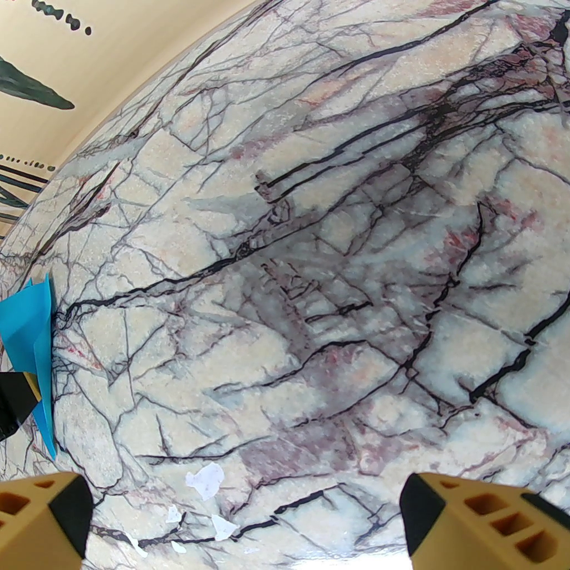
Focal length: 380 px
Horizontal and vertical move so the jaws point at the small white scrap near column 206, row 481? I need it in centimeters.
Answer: Left: 3.2 centimeters; down: 13.0 centimeters
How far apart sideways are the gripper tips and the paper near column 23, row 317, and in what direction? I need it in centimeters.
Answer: Left: 26.5 centimeters
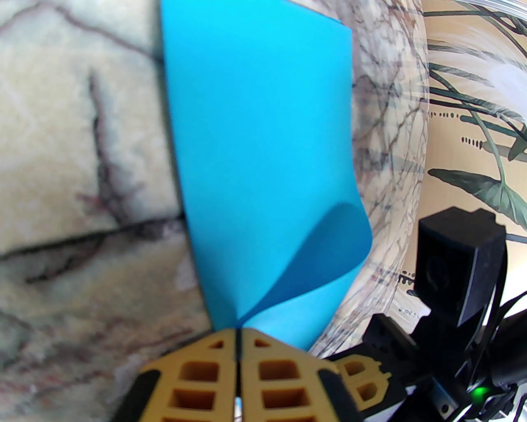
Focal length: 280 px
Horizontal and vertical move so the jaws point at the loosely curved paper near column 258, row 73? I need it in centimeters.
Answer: Right: 1.1 centimeters; up: 8.2 centimeters
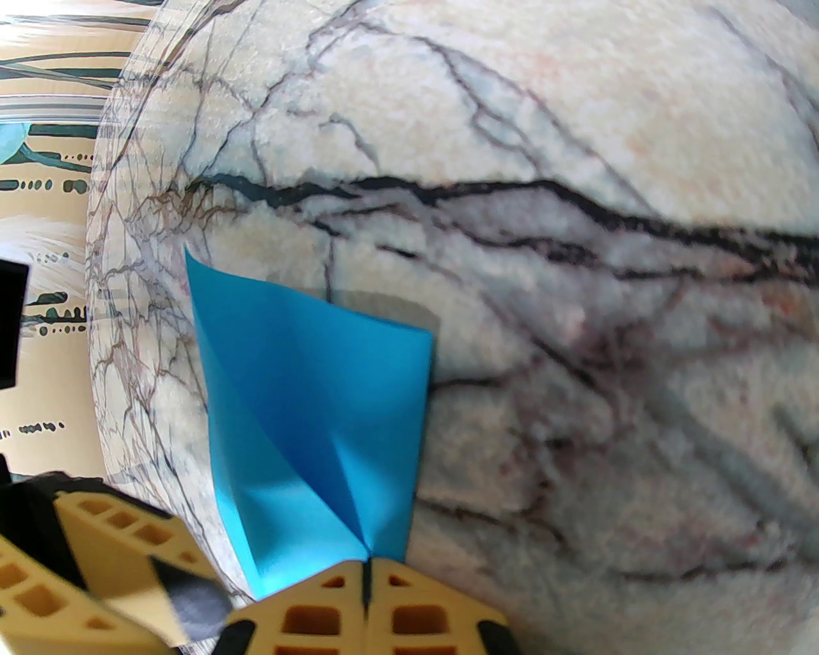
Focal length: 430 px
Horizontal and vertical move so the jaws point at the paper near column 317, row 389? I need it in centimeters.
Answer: Left: 1.5 centimeters; up: 2.8 centimeters
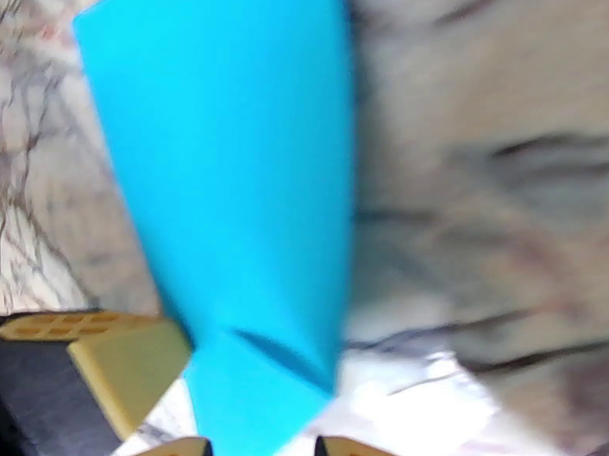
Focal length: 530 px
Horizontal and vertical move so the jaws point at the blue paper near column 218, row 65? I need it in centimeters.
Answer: Left: 1.5 centimeters; up: 4.6 centimeters
